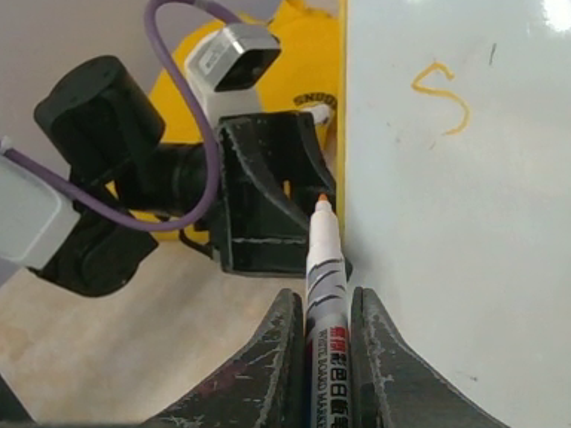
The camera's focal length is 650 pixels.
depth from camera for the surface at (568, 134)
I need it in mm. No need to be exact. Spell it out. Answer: Three hundred three millimetres.
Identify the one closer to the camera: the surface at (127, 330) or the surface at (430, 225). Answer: The surface at (430, 225).
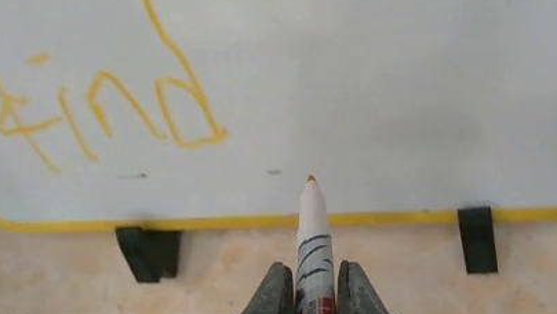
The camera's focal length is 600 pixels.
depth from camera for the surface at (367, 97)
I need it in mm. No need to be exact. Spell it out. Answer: Two hundred twenty millimetres.
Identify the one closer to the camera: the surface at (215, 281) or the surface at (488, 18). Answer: The surface at (488, 18).
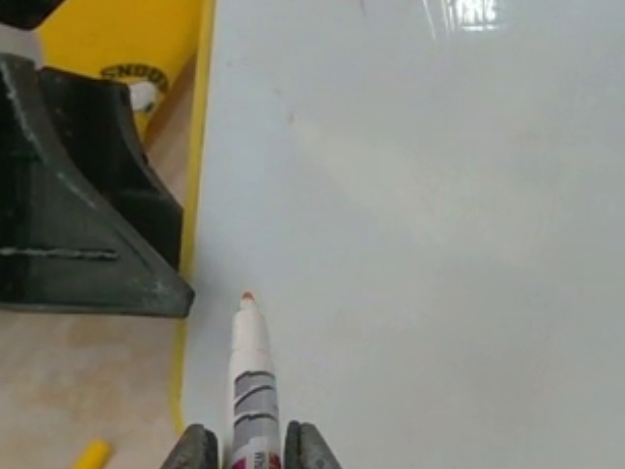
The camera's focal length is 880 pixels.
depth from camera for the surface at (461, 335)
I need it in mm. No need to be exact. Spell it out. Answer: Three hundred twenty-four millimetres.
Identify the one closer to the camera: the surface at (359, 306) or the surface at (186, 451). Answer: The surface at (186, 451).
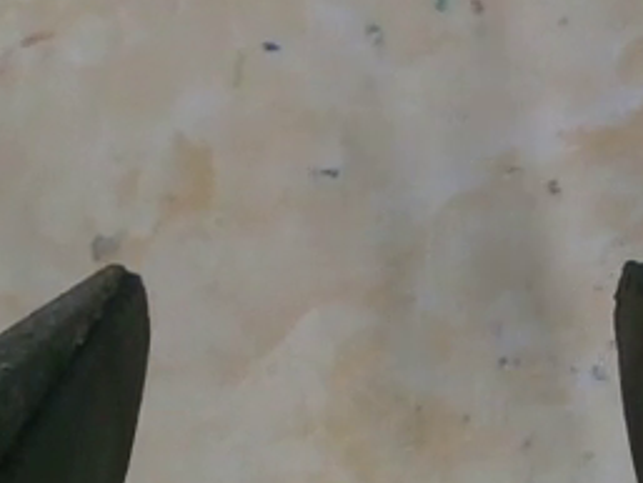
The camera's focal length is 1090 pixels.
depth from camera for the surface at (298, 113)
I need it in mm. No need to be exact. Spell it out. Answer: Two hundred sixty-one millimetres.
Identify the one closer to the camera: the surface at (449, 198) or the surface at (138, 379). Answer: The surface at (138, 379).
